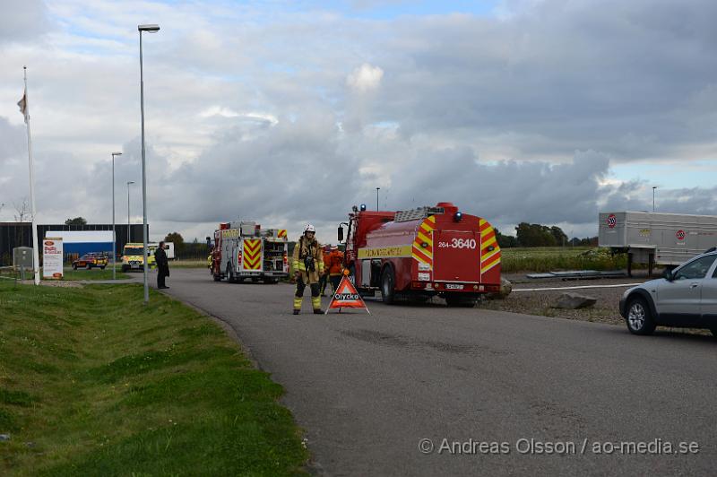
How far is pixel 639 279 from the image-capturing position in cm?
3747

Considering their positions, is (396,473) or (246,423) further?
(246,423)

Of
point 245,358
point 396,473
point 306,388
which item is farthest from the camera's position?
point 245,358

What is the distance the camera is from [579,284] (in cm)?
3500

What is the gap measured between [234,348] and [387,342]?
261cm

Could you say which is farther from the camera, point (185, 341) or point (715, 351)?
point (185, 341)

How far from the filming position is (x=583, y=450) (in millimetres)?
6680

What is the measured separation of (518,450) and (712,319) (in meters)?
8.71

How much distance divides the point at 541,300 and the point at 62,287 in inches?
816

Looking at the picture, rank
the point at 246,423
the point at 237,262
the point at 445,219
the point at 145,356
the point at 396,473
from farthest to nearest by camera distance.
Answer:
1. the point at 237,262
2. the point at 445,219
3. the point at 145,356
4. the point at 246,423
5. the point at 396,473

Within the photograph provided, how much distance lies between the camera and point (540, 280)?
38.7 m

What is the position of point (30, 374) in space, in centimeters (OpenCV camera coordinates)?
(-517, 214, 1326)

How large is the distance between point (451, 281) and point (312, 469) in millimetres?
18288

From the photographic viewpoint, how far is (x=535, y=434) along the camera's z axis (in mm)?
7219

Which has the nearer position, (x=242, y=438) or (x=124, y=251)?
(x=242, y=438)

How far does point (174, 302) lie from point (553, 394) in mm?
18129

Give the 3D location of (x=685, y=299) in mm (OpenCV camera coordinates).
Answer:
(5698, 1071, 14695)

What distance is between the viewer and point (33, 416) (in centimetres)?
1056

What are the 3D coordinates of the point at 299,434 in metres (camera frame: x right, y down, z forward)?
(-0.51, 1.70, 7.31)

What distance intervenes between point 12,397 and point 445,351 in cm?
621

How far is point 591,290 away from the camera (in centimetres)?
3136

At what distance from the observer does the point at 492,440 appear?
7.03 m

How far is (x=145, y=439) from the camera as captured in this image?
7.69 meters
